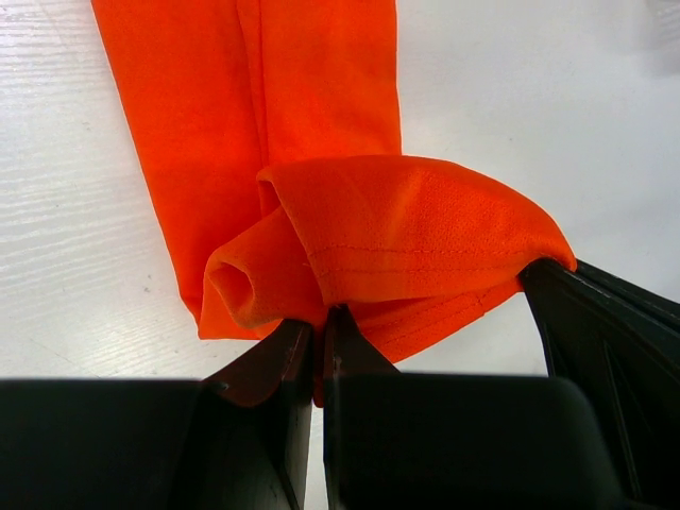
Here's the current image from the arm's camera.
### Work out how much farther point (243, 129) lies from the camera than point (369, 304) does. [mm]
91 mm

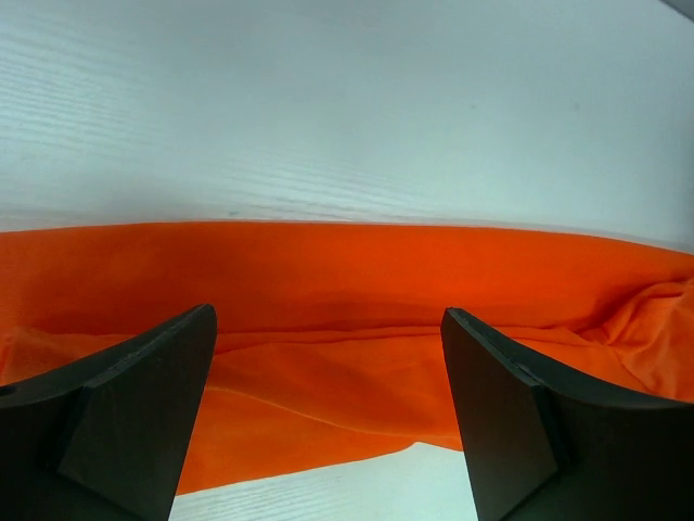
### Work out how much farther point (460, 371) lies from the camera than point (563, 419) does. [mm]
57 mm

